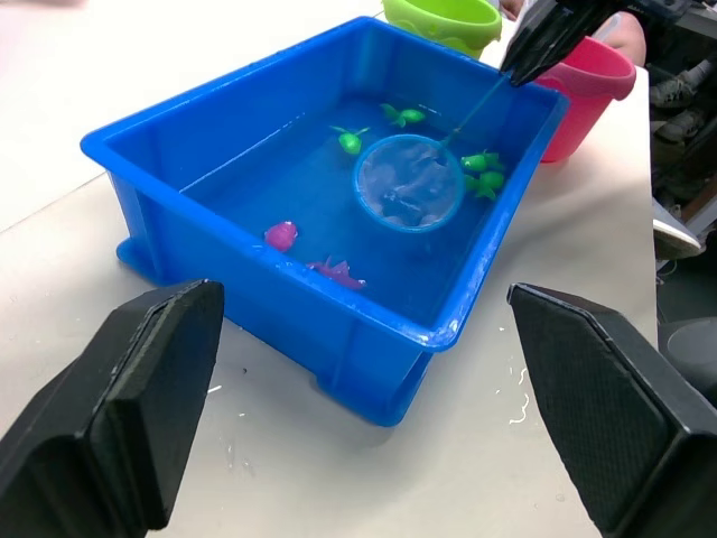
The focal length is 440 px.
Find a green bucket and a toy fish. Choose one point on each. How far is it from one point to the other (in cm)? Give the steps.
Green bucket: pixel (464, 25), depth ≈ 37.4 cm
Toy fish: pixel (407, 117), depth ≈ 39.8 cm
Offset across the image ≈ 8.6 cm
Depth offset = 39.8 − 37.4 = 2.4 cm
Straight-line distance = √(offset across the image² + depth offset²) = √(8.6² + 2.4²) = 8.9 cm
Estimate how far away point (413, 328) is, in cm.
16.8
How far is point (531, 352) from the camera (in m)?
0.088
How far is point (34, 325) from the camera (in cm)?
23.0
